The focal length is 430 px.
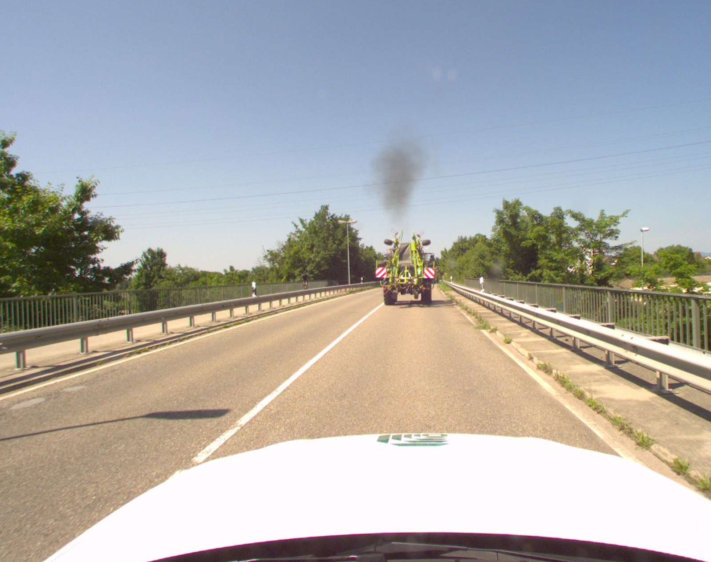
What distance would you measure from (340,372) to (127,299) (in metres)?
12.9

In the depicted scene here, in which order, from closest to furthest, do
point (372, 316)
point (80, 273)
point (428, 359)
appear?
point (428, 359) → point (372, 316) → point (80, 273)

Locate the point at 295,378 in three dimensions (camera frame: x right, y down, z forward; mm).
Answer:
(-849, 1444, 6678)

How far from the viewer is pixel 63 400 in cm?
627

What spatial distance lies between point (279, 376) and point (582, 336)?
4.61 m

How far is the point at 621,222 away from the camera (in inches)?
832

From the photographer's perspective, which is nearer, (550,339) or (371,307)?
(550,339)

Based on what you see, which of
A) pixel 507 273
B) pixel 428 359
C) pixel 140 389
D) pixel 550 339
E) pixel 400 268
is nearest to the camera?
pixel 140 389

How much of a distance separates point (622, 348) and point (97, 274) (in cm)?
1796

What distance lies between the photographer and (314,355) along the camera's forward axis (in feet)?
27.7

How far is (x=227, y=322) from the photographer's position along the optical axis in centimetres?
1467

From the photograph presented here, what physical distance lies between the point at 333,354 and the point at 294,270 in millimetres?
41574

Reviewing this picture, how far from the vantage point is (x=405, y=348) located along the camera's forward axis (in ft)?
28.6

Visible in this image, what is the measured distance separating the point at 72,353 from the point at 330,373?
19.8 feet

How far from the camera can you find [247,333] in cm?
1219

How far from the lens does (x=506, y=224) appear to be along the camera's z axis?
79.4 feet

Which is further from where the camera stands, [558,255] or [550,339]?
[558,255]

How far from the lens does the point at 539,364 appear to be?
6549mm

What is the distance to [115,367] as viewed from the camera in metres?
8.20

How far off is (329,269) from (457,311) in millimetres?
36619

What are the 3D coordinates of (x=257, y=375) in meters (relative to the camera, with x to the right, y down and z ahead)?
(-1.50, 1.47, 7.10)

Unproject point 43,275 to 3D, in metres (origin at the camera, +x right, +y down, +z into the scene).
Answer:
(-10.86, -0.22, 16.75)

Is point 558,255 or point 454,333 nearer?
point 454,333
